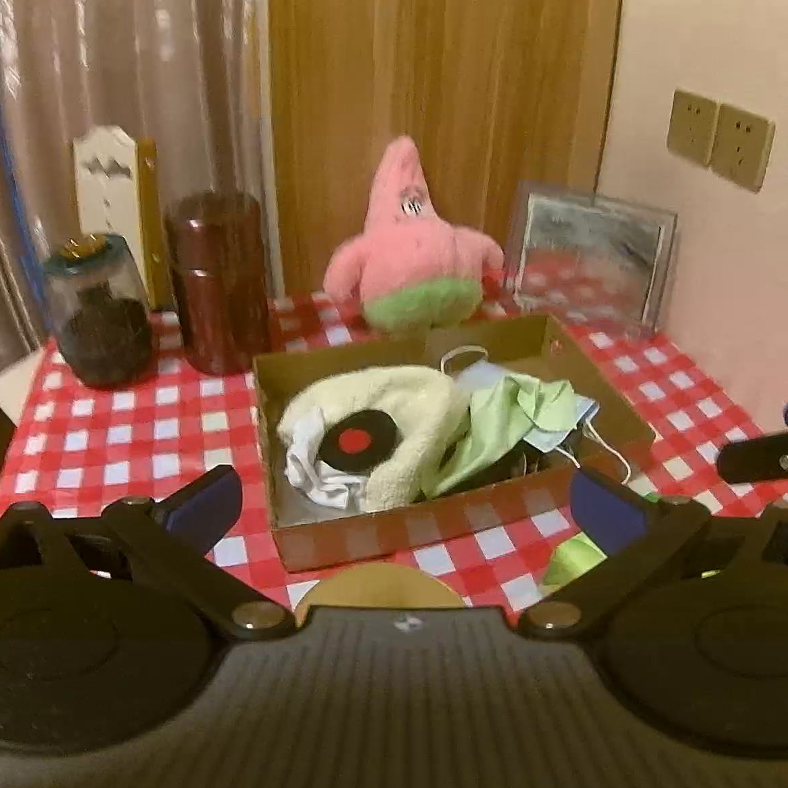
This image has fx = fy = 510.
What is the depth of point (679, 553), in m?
0.07
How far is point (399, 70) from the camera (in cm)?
57.2
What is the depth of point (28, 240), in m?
1.23
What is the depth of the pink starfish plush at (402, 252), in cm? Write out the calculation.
Physical size ~ 16.5 cm
Edges: (338, 306), (444, 219)
Apparent size = sqrt((444 - 338)**2 + (306 - 219)**2) = 137 px
Depth = focal length * physical size / apparent size = 510 * 16.5 / 137 = 61.4 cm
